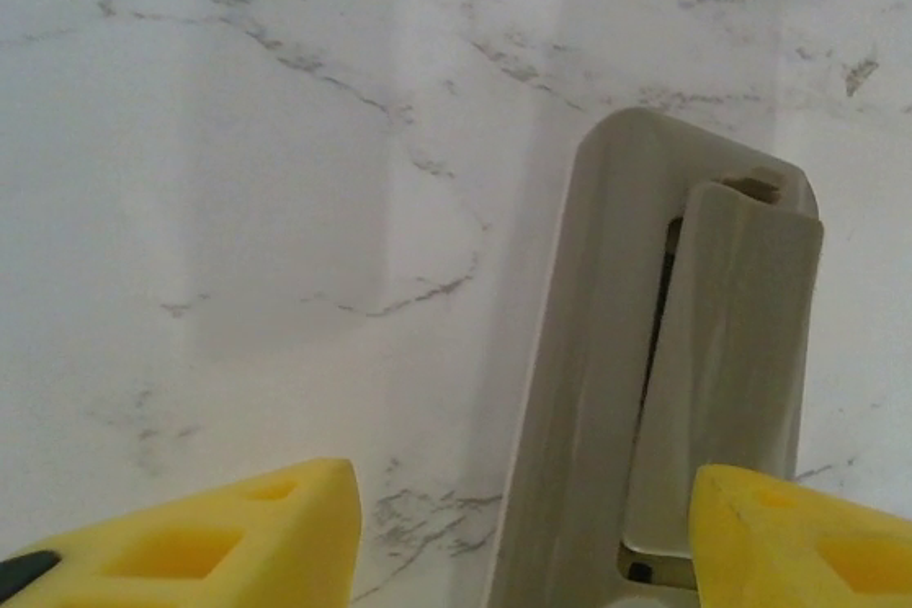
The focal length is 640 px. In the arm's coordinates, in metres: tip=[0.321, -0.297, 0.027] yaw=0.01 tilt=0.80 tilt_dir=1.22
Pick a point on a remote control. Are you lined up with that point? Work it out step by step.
Remote control: pixel (572, 447)
Spot straight below the gripper: (527, 495)
Gap right in the picture ≈ 0.006 m
Gap up in the picture ≈ 0.007 m
Picture right, in the arm's axes = (cos(yaw), sin(yaw)) = (cos(0.01), sin(0.01)) = (1.000, 0.010)
Picture up, in the arm's axes = (-sin(yaw), cos(yaw)) = (-0.010, 1.000)
Move = gap right × picture right + gap up × picture up = 0.006 × (1.000, 0.010) + 0.007 × (-0.010, 1.000) = (0.006, 0.007) m
Target = tip + move = (0.321, -0.297) + (0.006, 0.007) = (0.327, -0.290) m
Length of the move = √(0.006² + 0.007²) = 0.009 m
Lined up (within 0.02 m)? 0.009 < 0.02, so yes
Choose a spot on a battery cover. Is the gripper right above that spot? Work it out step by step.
Battery cover: pixel (739, 348)
Spot straight below the gripper: (527, 495)
Gap right in the picture ≈ 0.032 m
Gap up in the picture ≈ 0.022 m
Picture right, in the arm's axes = (cos(yaw), sin(yaw)) = (cos(0.01), sin(0.01)) = (1.000, 0.010)
Picture up, in the arm's axes = (-sin(yaw), cos(yaw)) = (-0.010, 1.000)
Move = gap right × picture right + gap up × picture up = 0.032 × (1.000, 0.010) + 0.022 × (-0.010, 1.000) = (0.032, 0.022) m
Target = tip + move = (0.321, -0.297) + (0.032, 0.022) = (0.353, -0.275) m
Length of the move = √(0.032² + 0.022²) = 0.039 m
Lined up (within 0.02 m)? 0.039 ≥ 0.02, so no
